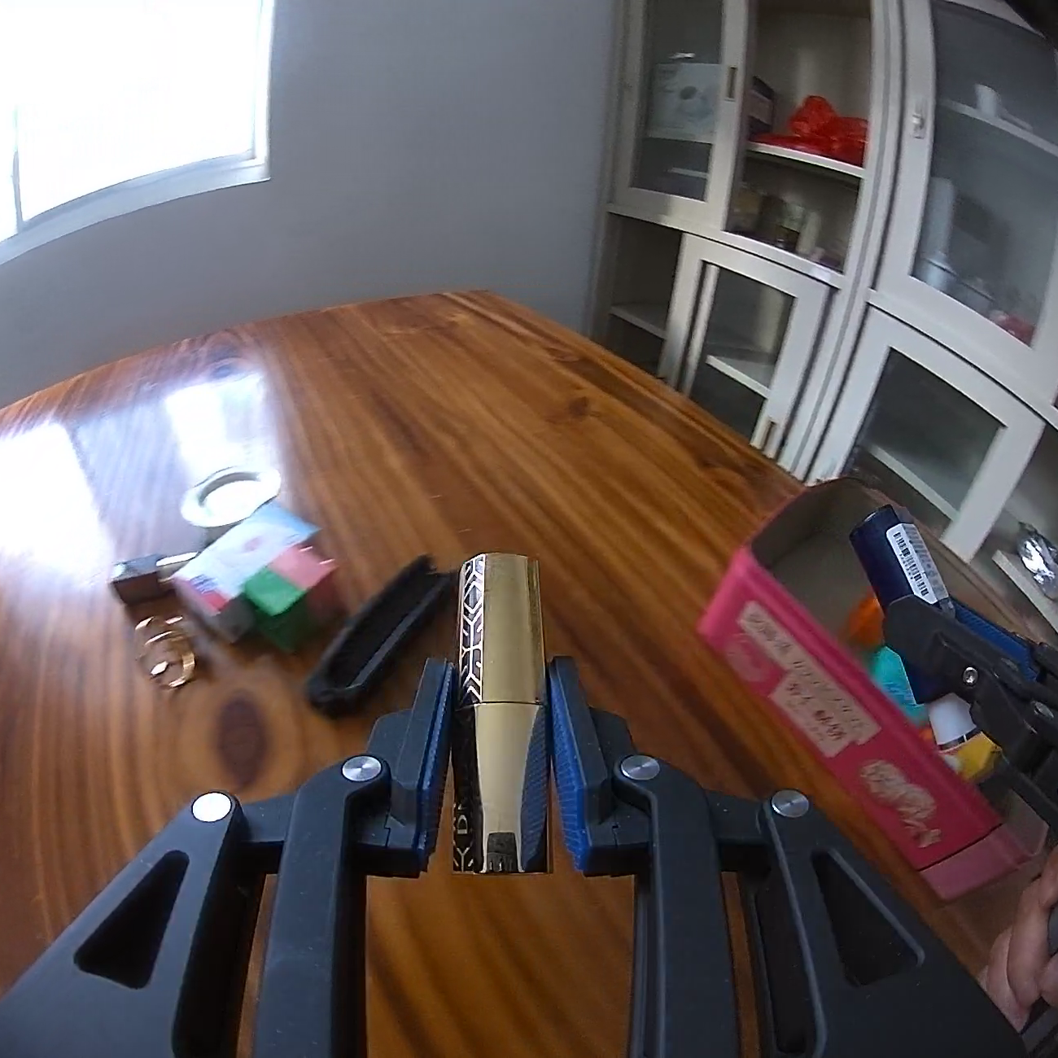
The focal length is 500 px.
If the camera pans steadily, which direction, left or right, keeps the pink box seen at (828,699) in view the longest?
Answer: right
If a bug swapped left and right in a detector, which object would it wrongly call the right one, the bottle seen at (896,561) or the white round lid?
Answer: the white round lid
Looking through the camera, which side of the bottle seen at (896,561) does the white round lid sit on, left or right?
Answer: left
Towing the bottle seen at (896,561) and the white round lid away from the lens together, is the white round lid the trailing one?
Answer: no
Would the white round lid need a longer hook than the bottle seen at (896,561) to pull it in to the camera?
Answer: yes
